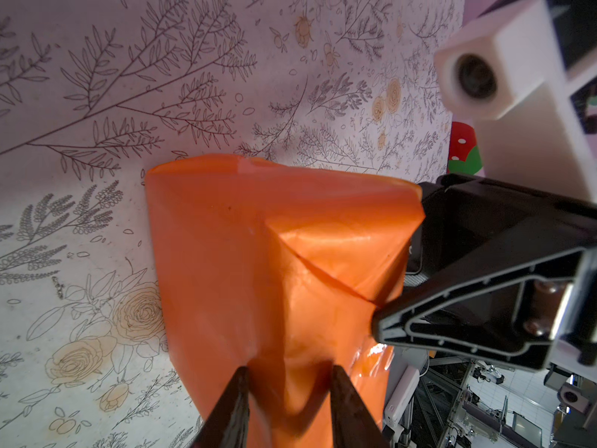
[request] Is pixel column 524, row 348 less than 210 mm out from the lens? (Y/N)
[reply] Y.
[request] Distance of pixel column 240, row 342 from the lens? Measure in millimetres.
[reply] 94 mm.
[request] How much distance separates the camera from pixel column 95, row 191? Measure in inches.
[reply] 5.3 in.
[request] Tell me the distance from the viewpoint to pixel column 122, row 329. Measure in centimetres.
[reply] 15.7 cm.
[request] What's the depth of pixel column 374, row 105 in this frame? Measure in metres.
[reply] 0.304 m.
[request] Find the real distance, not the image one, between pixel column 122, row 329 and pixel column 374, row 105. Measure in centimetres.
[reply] 31.7 cm.
